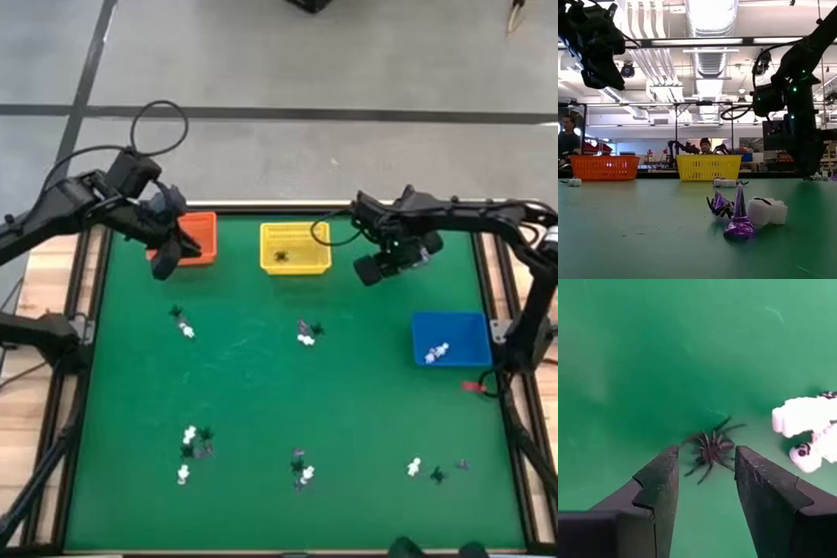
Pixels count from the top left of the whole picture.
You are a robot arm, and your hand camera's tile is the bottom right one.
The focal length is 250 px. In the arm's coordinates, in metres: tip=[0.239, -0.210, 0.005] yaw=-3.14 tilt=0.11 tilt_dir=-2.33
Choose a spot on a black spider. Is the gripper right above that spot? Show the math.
Black spider: at (710, 446)
Where the gripper would land: (709, 449)
Gap right in the picture ≈ 0.001 m
Gap up in the picture ≈ 0.001 m
Picture right, in the arm's axes = (cos(yaw), sin(yaw)) = (cos(-3.14), sin(-3.14)) = (-1.000, -0.002)
Picture up, in the arm's axes = (-sin(yaw), cos(yaw)) = (0.002, -1.000)
Move = gap right × picture right + gap up × picture up = 0.001 × (-1.000, -0.002) + 0.001 × (0.002, -1.000) = (-0.001, -0.001) m
Target = tip + move = (0.239, -0.210) + (-0.001, -0.001) = (0.238, -0.211) m
Length of the move = √((-0.001)² + (-0.001)²) = 0.001 m
Lined up (within 0.02 m)? 0.001 < 0.02, so yes
